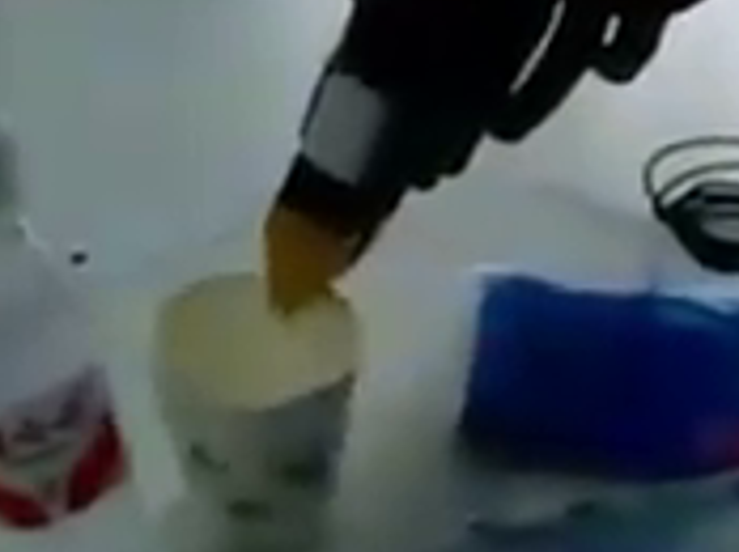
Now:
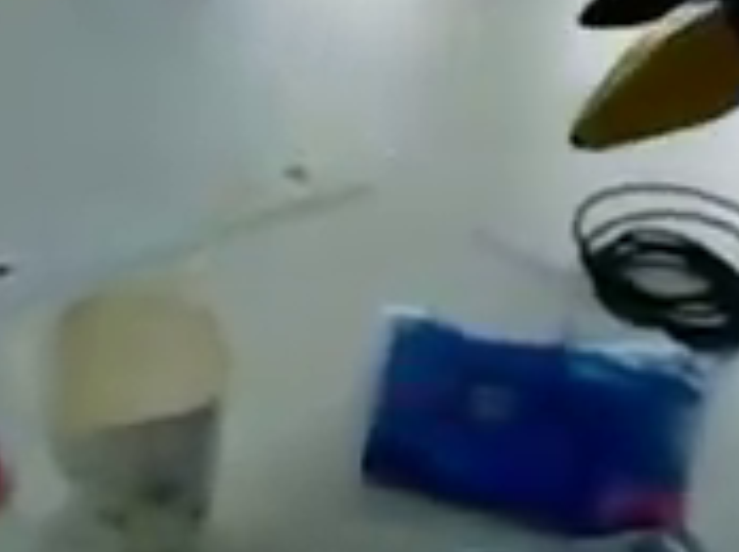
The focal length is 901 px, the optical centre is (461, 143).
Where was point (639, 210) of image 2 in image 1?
[705, 163]
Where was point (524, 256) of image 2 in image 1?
[602, 210]
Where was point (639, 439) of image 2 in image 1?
[733, 379]
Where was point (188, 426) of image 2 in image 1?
[303, 389]
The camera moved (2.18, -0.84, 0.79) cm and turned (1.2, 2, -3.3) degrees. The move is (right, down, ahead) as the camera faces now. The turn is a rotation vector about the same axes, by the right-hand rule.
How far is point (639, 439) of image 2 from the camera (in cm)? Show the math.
Match in image 1: (733, 379)
Lens distortion: too large to triangulate
Estimated depth ≈ 34.0 cm
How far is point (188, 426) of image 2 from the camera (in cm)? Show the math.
Match in image 1: (303, 389)
Lens distortion: too large to triangulate
Estimated depth ≈ 27.0 cm
